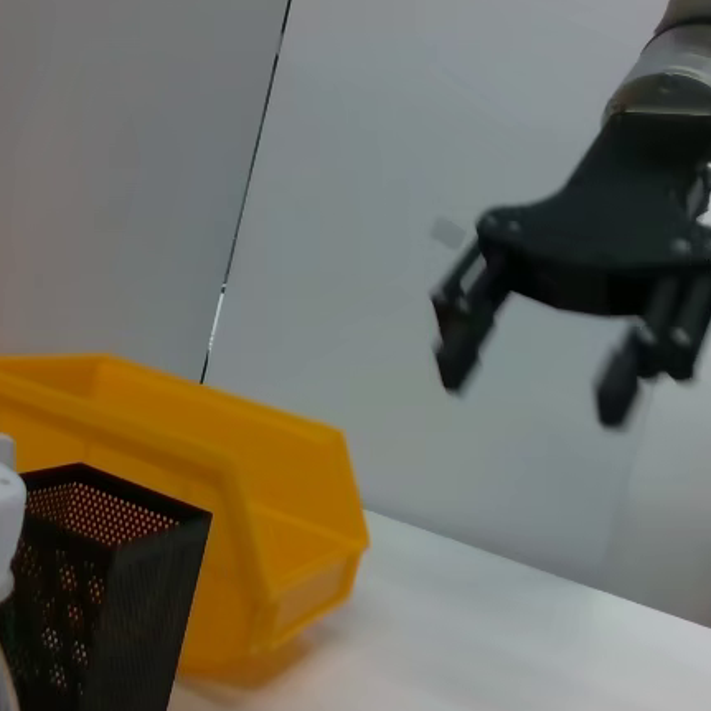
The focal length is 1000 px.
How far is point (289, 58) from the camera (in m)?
0.907
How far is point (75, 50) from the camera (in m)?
0.654
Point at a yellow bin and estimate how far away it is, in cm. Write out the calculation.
Pixel: (266, 469)
Opposite edges: (67, 357), (324, 613)
Size in the image = √((324 − 67)² + (613 − 357)²) = 363 px
Physical size ≈ 22.7 cm
Distance from the camera = focal length × physical size / size in the image = 1000 × 22.7 / 363 = 62.5 cm
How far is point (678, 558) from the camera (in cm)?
267.0
